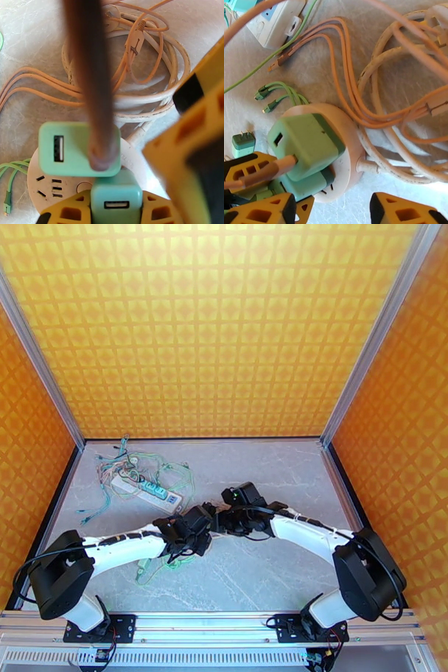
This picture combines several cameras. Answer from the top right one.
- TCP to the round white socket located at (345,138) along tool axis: 53mm
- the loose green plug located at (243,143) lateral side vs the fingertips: Left
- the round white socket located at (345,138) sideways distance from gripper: Right: 8mm
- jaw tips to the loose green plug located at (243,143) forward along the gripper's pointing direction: 154mm
